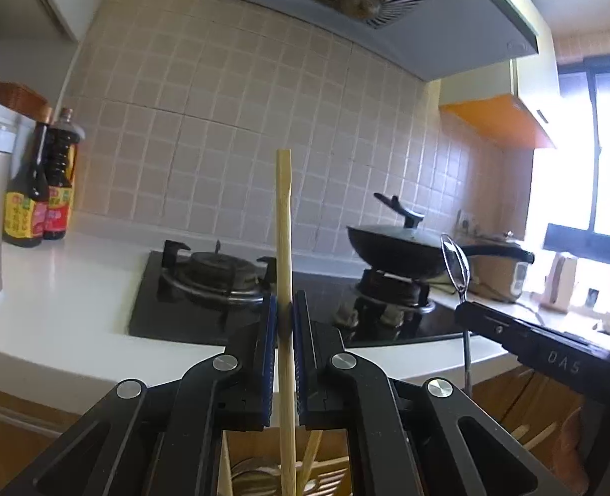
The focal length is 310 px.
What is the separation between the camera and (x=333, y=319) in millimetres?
493

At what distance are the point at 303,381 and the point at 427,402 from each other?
0.035 meters

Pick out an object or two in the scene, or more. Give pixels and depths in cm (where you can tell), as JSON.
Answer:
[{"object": "holder", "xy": [327, 491]}, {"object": "chopstick", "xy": [285, 276], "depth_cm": 14.1}]

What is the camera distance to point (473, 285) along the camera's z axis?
1.034m

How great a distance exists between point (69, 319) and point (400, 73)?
1.153m

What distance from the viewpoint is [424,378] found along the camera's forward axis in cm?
35.9

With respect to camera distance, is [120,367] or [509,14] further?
[509,14]

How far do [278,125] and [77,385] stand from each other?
2.584ft

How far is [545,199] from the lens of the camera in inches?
46.89

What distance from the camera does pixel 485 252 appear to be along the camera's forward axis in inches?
20.43

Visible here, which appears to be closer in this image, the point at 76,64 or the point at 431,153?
the point at 76,64

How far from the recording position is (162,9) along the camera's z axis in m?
0.599

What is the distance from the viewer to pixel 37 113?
378mm

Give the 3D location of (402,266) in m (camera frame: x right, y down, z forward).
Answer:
(0.210, 0.040, 0.641)

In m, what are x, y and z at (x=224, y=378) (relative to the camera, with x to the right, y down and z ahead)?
(-0.021, 0.035, 0.074)

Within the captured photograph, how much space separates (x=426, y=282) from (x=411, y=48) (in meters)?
0.757

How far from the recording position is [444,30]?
66.6cm

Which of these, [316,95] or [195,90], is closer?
[195,90]
